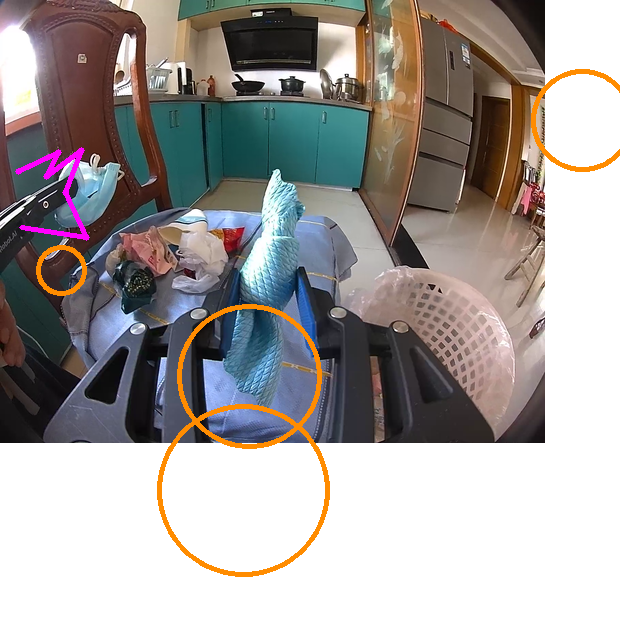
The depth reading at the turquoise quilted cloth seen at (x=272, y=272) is 10.3 cm.
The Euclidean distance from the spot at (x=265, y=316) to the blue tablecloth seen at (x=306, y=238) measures 29.9 cm.
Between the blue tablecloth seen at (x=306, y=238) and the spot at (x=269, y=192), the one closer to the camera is the spot at (x=269, y=192).
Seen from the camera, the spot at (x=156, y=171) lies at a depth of 44.2 cm.
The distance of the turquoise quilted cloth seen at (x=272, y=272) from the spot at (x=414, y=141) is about 104.5 cm.
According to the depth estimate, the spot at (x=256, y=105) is 154.2 cm from the camera.
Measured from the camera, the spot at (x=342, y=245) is 48.1 cm away.
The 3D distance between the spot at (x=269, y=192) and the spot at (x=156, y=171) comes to 43.3 cm.
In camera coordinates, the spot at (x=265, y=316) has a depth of 10.4 cm.
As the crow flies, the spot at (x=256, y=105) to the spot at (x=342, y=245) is 149.2 cm.
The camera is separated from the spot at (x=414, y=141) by 77.4 cm.
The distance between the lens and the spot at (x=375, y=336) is 6.3 cm.
